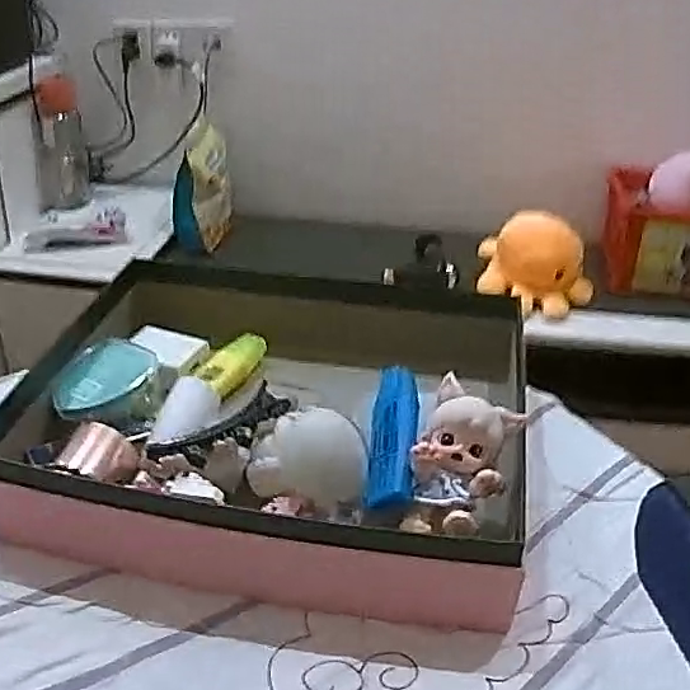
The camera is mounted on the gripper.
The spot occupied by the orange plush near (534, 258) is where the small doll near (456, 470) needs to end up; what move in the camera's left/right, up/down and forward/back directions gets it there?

Right: 29.0 centimetres; up: 10.4 centimetres; forward: 83.3 centimetres

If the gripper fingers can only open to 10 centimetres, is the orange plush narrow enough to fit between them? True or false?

False

